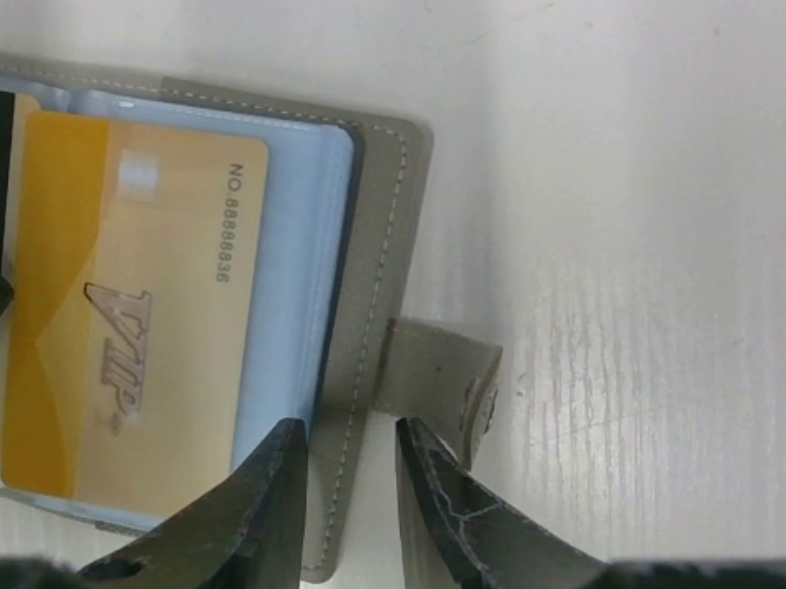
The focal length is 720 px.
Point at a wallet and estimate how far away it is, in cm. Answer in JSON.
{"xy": [190, 210], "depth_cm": 15.0}
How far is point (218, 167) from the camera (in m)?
0.148
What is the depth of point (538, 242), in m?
0.151
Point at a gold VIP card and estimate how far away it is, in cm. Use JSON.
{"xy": [140, 193], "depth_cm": 15.1}
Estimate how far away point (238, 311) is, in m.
0.151
